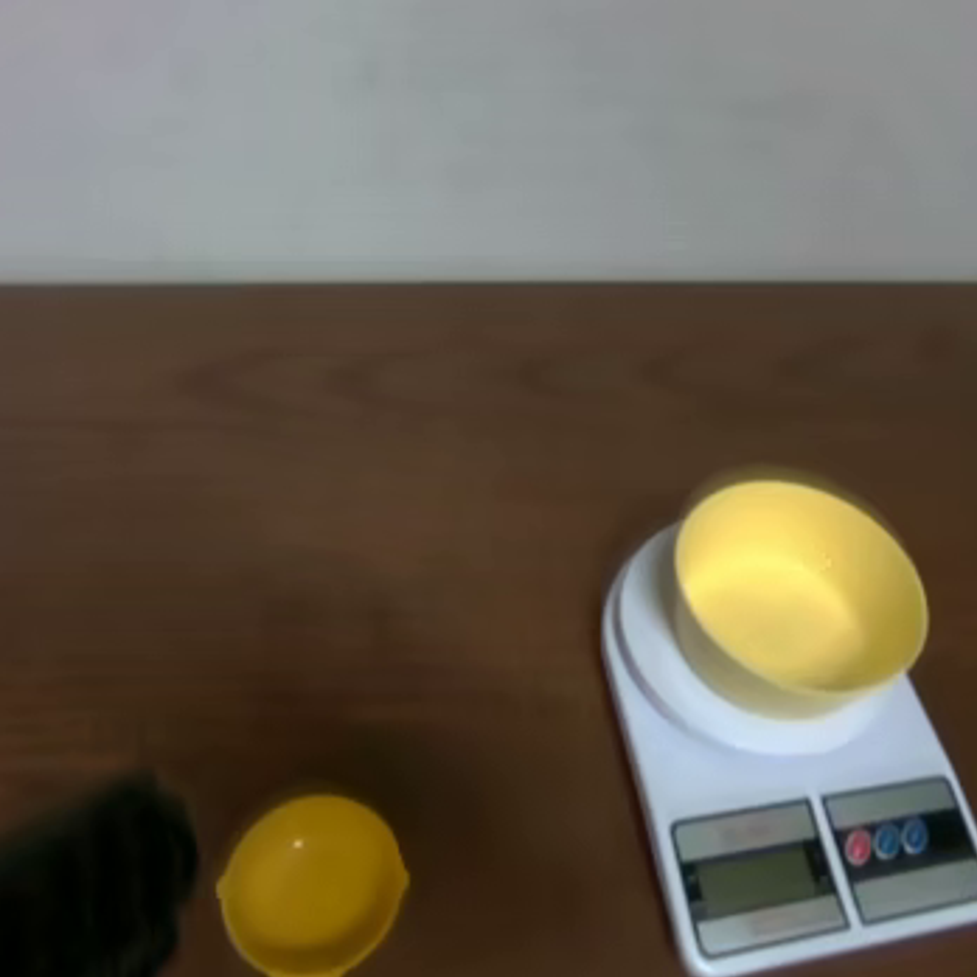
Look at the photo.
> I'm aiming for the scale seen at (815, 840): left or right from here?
right
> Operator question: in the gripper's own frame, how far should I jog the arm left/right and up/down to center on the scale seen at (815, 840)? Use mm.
right by 92 / down by 235
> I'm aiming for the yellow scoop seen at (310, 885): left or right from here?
left
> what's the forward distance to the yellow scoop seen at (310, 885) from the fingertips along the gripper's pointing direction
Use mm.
184
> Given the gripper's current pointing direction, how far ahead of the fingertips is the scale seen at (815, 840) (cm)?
22.4
